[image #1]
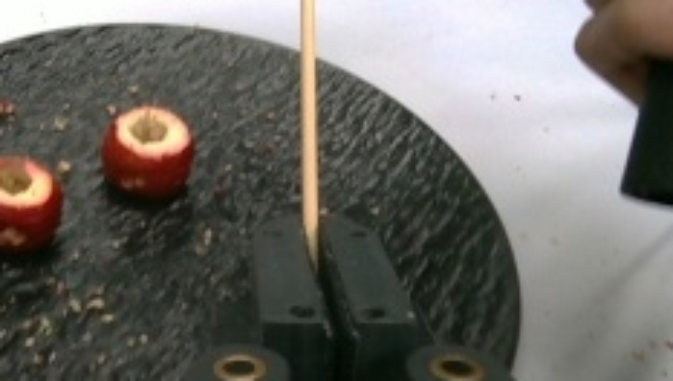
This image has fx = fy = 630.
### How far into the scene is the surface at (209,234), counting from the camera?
20.2 centimeters.

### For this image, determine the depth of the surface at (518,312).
19.6 centimeters.

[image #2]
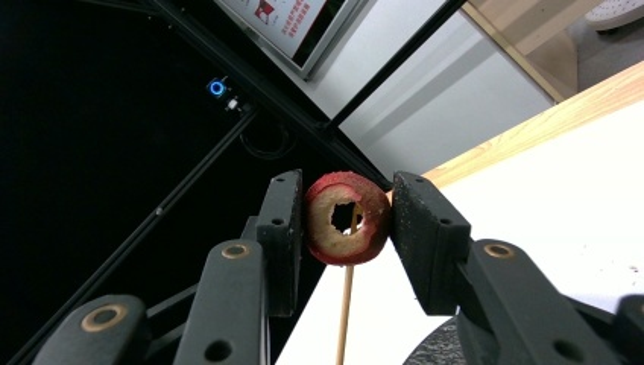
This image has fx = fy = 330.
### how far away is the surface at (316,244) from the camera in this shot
10.6 centimeters.

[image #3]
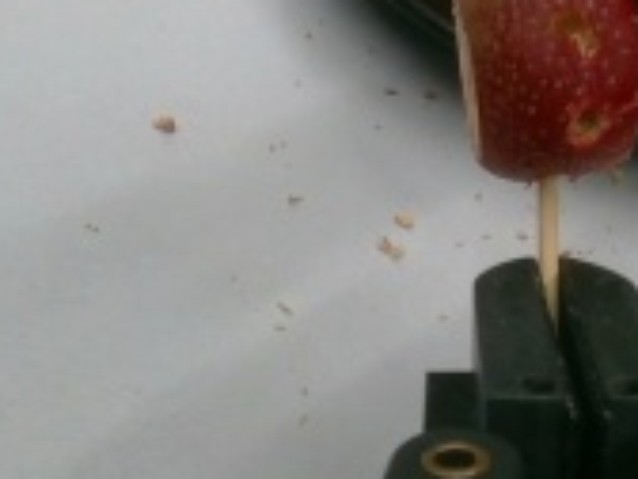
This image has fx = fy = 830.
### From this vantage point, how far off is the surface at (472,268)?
16.1 centimeters.

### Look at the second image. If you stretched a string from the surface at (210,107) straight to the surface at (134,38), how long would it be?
41.2 centimeters.

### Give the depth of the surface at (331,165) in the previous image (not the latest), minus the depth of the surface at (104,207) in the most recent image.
145.5 centimeters.

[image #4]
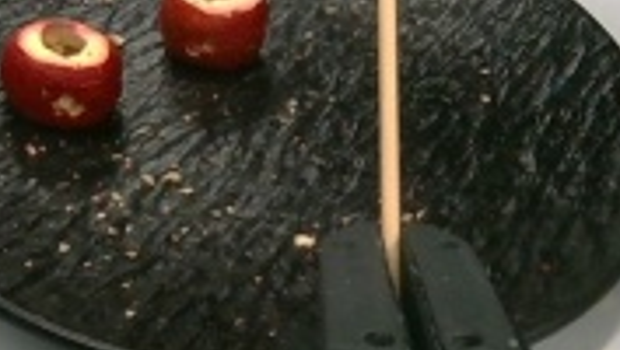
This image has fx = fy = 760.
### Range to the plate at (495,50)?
24.2 centimeters.

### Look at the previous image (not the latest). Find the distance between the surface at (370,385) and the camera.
14.5 centimeters.

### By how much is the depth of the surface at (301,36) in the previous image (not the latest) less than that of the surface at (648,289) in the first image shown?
5.7 centimeters.

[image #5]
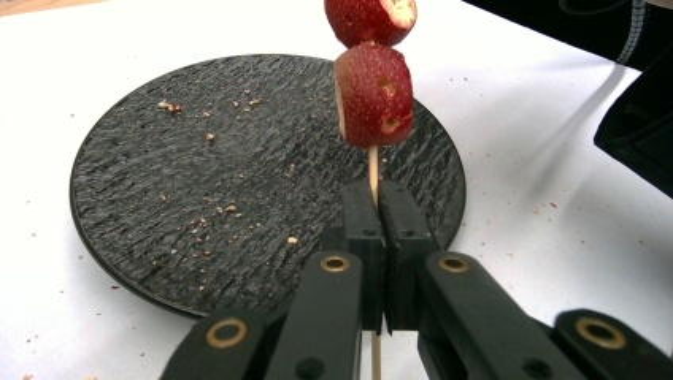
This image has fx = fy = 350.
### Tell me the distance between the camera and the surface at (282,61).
26.2 centimeters.

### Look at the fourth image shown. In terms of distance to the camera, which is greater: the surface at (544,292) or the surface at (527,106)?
The surface at (527,106).

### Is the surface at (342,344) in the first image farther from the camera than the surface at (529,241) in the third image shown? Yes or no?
No.

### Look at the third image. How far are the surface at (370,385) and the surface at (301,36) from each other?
9.4 centimeters.

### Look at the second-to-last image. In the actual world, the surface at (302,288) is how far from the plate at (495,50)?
11.8 centimeters.

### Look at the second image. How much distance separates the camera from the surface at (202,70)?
151.6 centimeters.

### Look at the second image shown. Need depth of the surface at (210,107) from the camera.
148.8 centimeters.

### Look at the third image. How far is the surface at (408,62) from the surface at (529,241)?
5.7 centimeters.

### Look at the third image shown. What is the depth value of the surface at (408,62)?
19.8 centimeters.

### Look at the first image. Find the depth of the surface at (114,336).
16.2 centimeters.

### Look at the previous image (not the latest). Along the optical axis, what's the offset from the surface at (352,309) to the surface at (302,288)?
7.8 centimeters.

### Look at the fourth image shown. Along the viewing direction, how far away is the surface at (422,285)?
8.9 centimeters.

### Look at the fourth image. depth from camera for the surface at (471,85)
23.1 centimeters.

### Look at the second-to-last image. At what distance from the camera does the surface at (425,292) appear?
8.7 centimeters.

